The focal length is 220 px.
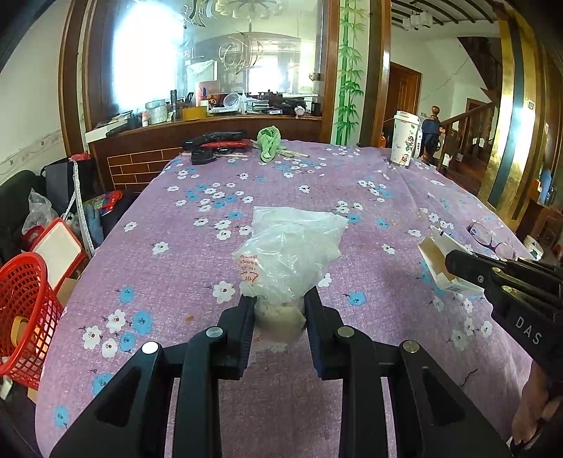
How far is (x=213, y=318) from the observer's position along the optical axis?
178 mm

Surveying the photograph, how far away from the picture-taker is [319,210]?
0.339m

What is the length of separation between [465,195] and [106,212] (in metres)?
1.322

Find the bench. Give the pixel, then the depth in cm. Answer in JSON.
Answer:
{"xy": [282, 183], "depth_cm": 41.8}

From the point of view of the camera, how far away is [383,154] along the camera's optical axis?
2.256 ft

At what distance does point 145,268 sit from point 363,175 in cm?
49.1

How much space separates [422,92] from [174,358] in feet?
17.449

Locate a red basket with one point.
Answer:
[25,317]

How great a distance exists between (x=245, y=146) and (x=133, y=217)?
0.377 m

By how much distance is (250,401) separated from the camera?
0.400 ft

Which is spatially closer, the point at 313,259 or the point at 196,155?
the point at 313,259

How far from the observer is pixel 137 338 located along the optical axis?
5.82 inches

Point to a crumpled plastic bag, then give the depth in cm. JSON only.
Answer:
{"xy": [292, 250], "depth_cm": 9.4}

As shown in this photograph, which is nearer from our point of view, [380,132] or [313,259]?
[313,259]

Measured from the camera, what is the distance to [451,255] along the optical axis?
0.124 meters

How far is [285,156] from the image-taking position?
0.580m

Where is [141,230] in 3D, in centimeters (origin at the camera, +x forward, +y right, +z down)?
(27.2, -20.5, -0.6)

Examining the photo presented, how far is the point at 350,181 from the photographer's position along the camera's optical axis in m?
0.453

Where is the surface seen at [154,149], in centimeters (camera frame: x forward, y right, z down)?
(79.0, -56.1, -37.9)

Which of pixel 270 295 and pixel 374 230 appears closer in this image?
pixel 270 295
